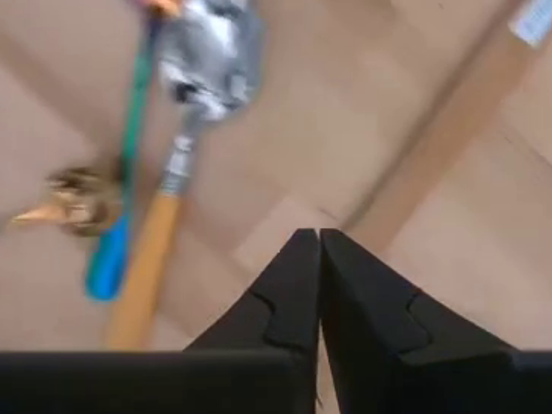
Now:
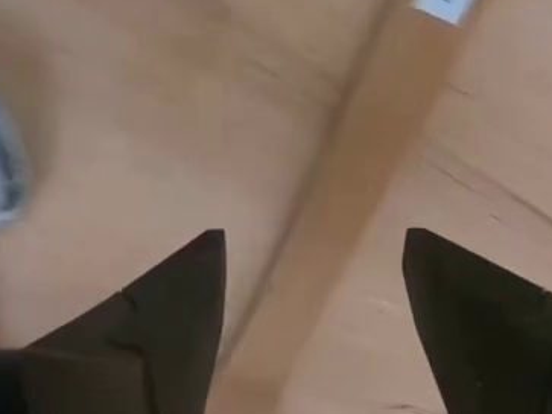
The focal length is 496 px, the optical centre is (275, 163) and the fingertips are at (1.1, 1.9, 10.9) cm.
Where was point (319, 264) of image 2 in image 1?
[412, 187]
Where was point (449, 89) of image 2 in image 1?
[520, 86]
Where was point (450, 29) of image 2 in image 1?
[528, 49]
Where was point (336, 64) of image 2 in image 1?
[454, 57]
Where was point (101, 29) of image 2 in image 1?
[318, 10]
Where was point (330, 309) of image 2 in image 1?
[412, 221]
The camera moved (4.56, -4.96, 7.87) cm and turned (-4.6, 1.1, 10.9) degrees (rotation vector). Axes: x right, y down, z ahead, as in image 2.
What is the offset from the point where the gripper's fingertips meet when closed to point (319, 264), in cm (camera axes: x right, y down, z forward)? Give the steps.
Same point in image 1: (412, 187)
Lens distortion: small
Corrected for the turn = (412, 187) rotated by (4.6, -1.1, -10.9) degrees = (400, 122)
Disparity in y = 122 - 264 = -142 px
Pixels from centre = 122 - 163 = -41 px
Depth = (focal length * move down - pixels from centre * move ahead) / disparity = (496 * (-4.96) - (-41) * 7.87) / (-142) = (-2460.16 - (-322.67)) / (-142) = -2137.49 / (-142) = 15.1 cm
Right of the camera = (x - centre x) * depth / focal length = (319 - 275) * 15.1 / 496 = 1.3 cm
Down from the camera = (y - centre y) * depth / focal length = (264 - 163) * 15.1 / 496 = 3.1 cm
From the fingertips = (right, down, depth) - fingertips = (1.3, 3.1, 15.1) - (1.1, 1.9, 10.9) = (0.2, 1.2, 4.2) cm
If I closed now, would that point be between the fingertips? no
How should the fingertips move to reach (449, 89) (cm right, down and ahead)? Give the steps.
Same point in image 1: (520, 86)
Lens distortion: small
Corrected for the turn = (520, 86) rotated by (4.6, -1.1, -10.9) degrees = (490, 1)
Disparity in y = 1 - 89 = -88 px
Pixels from centre = 1 - 163 = -162 px
Depth = (focal length * move down - pixels from centre * move ahead) / disparity = (496 * (-4.96) - (-162) * 7.87) / (-88) = (-2460.16 - (-1274.94)) / (-88) = -1185.22 / (-88) = 13.5 cm
Right of the camera = (x - centre x) * depth / focal length = (449 - 275) * 13.5 / 496 = 4.7 cm
Down from the camera = (y - centre y) * depth / focal length = (89 - 163) * 13.5 / 496 = -2.0 cm
From the fingertips = (right, down, depth) - fingertips = (4.7, -2.0, 13.5) - (1.1, 1.9, 10.9) = (3.6, -3.9, 2.6) cm
If I closed now, would that point be between the fingertips? no
